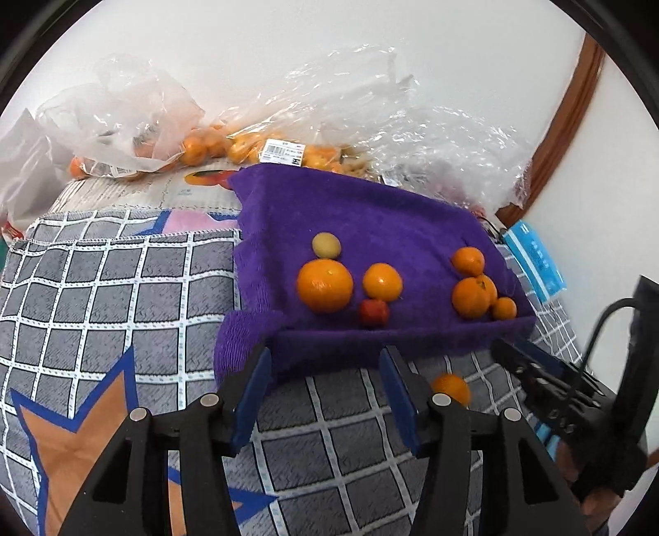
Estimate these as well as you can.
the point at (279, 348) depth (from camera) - 0.129m
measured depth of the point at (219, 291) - 0.172m
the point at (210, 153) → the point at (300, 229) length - 0.192m
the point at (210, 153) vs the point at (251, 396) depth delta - 0.207m
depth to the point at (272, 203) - 0.223m
